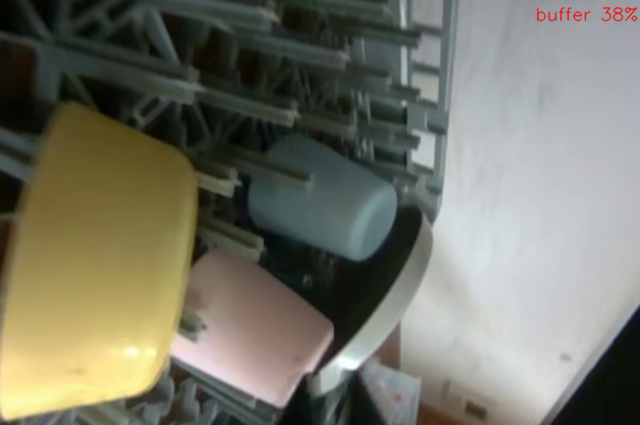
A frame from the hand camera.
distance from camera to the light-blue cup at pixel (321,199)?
304 mm.
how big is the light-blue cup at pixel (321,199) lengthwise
100 mm.
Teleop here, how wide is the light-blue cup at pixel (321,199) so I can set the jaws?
66 mm.
